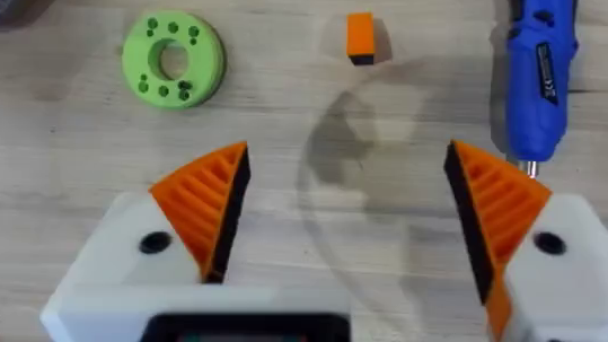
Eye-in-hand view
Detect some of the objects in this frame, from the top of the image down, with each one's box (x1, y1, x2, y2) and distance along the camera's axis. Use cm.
- green plastic ring: [122, 11, 226, 109]; 37.0 cm
- orange block: [346, 12, 376, 65]; 30.5 cm

